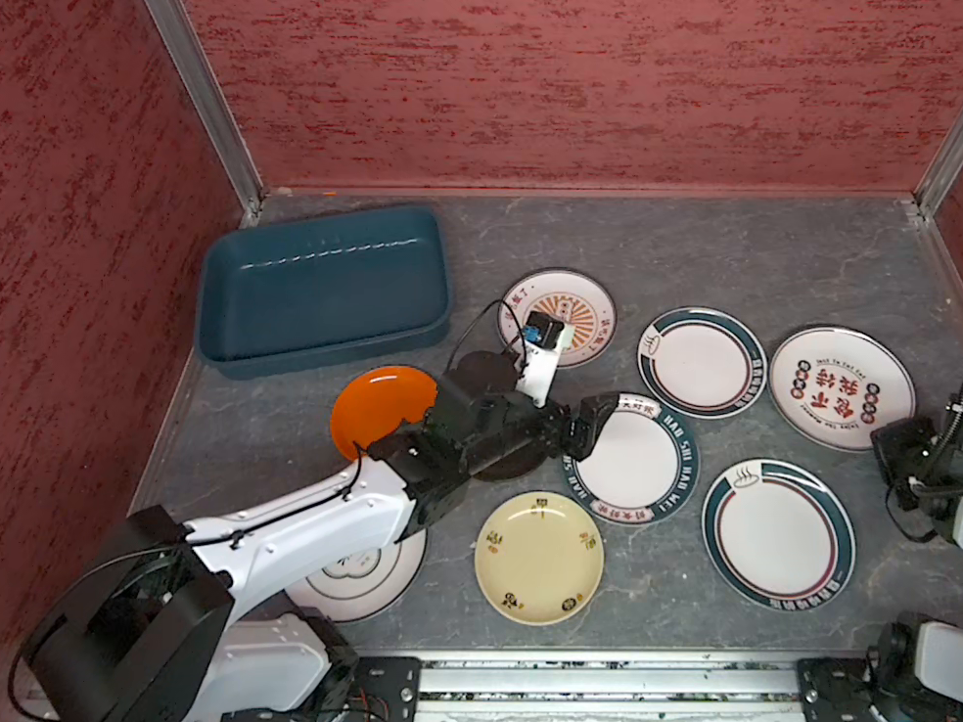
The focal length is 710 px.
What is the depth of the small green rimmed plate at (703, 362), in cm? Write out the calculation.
True span ~ 18.7 cm
Edge pixels: (638, 362), (768, 362)
Span in pixels = 768 - 638 = 130 px
Depth = focal length * true span / span in pixels = 710 * 18.7 / 130 = 102.1 cm
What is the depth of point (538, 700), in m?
0.764
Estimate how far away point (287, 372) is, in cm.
98.7
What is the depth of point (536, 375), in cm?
72.8
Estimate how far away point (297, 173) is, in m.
1.265
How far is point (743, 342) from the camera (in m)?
1.042
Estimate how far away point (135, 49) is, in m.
0.947
